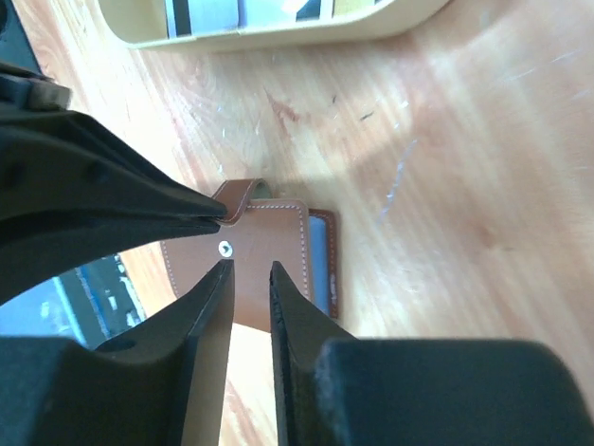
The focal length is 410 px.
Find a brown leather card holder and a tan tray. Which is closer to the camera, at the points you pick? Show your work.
Brown leather card holder: pixel (261, 236), depth ≈ 20.2 cm
Tan tray: pixel (134, 9), depth ≈ 23.2 cm
Comparison: 20.2 < 23.2
Closer: brown leather card holder
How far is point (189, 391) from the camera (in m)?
0.07
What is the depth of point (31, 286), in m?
0.12
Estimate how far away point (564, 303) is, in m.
0.15
